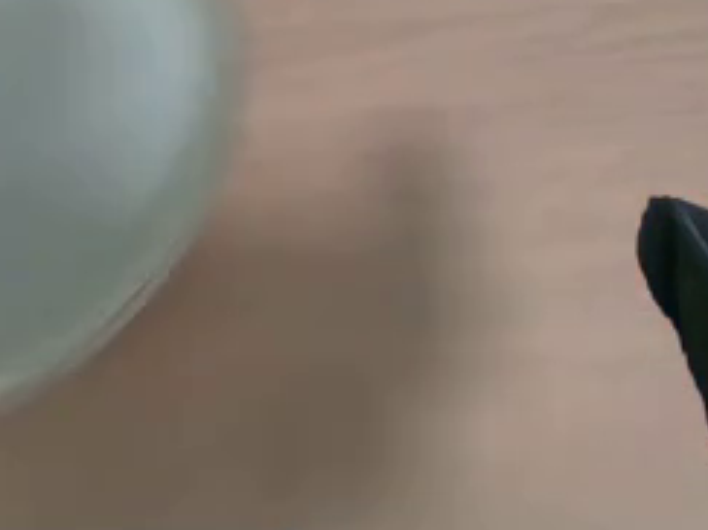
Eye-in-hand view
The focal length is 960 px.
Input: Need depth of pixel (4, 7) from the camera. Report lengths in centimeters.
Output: Roughly 26.0 cm from the viewpoint.
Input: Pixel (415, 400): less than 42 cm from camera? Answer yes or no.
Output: Yes
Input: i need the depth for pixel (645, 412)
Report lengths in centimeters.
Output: Looks like 21.3 cm.
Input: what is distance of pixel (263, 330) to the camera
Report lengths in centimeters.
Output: That's 22.1 cm.
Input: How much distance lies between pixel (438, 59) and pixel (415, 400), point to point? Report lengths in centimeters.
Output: About 9.0 cm, straight-line.
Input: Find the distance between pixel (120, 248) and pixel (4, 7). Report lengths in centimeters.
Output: roughly 8.7 cm
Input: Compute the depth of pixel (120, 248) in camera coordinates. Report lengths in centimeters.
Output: Pixel (120, 248) sits about 23.0 cm away.
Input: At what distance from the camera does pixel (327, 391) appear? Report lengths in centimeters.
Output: It's roughly 21.6 cm from the lens.
